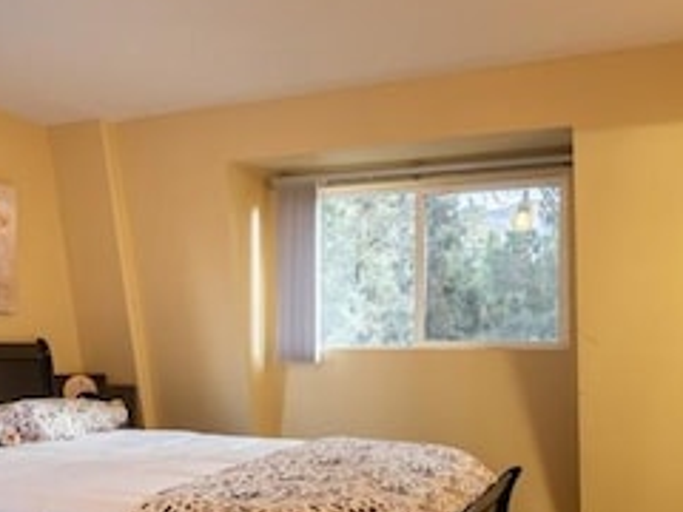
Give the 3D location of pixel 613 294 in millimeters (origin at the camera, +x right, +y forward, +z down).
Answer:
(1212, 3608, 195)

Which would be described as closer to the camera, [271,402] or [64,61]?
[64,61]

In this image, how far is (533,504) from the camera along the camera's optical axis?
3.94m

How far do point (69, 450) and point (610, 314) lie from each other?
246 cm

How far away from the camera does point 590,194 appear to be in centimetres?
363

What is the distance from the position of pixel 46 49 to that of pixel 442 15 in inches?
64.4

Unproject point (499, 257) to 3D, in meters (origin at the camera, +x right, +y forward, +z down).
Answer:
(0.82, 4.21, 0.03)

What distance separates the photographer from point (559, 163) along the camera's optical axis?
13.4 ft

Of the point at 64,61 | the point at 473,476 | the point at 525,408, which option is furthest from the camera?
the point at 525,408

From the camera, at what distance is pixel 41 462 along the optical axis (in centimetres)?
266

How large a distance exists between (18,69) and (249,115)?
3.75 ft

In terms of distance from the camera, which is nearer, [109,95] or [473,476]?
[473,476]

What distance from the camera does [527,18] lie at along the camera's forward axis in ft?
10.4

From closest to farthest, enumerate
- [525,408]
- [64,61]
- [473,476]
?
[473,476]
[64,61]
[525,408]

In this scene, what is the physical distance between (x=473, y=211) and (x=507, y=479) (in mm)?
1729

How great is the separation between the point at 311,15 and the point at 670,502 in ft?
8.60

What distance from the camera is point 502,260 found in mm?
4206

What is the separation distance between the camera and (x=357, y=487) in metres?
2.19

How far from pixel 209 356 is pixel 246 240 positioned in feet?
2.30

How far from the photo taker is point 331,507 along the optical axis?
1944 mm

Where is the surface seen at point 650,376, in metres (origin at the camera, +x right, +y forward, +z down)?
(1.37, 3.56, 0.56)

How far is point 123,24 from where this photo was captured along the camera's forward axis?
10.0ft

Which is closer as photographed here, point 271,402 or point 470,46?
point 470,46
